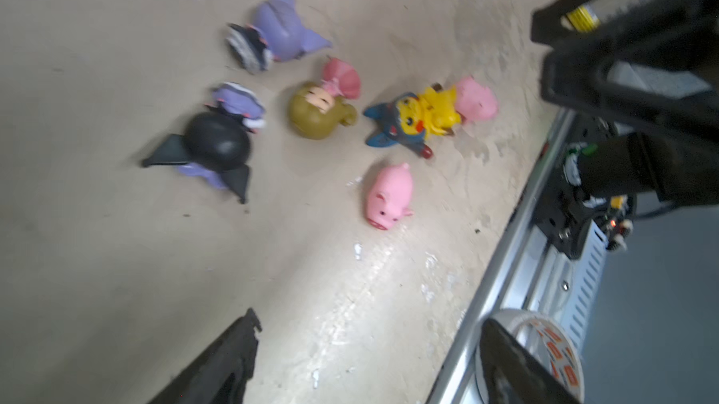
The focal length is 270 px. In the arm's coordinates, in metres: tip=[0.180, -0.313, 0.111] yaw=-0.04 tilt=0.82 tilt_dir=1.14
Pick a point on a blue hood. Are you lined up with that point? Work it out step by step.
Blue hood: at (389, 122)
Going straight down, the gripper lands at: (310, 301)
Error right in the picture ≈ 0.049 m
Error up in the picture ≈ 0.122 m
Picture right, in the arm's axes = (cos(yaw), sin(yaw)) = (cos(-0.04), sin(-0.04)) = (0.999, -0.040)
Picture up, in the arm's axes = (-sin(yaw), cos(yaw)) = (0.040, 0.999)
Move = error right × picture right + error up × picture up = 0.049 × (0.999, -0.040) + 0.122 × (0.040, 0.999) = (0.054, 0.120) m
Goal = tip + move = (0.180, -0.313) + (0.054, 0.120) = (0.234, -0.193) m
Length of the move = √(0.054² + 0.120²) = 0.132 m
Lined up (within 0.02 m)? 0.132 ≥ 0.02, so no
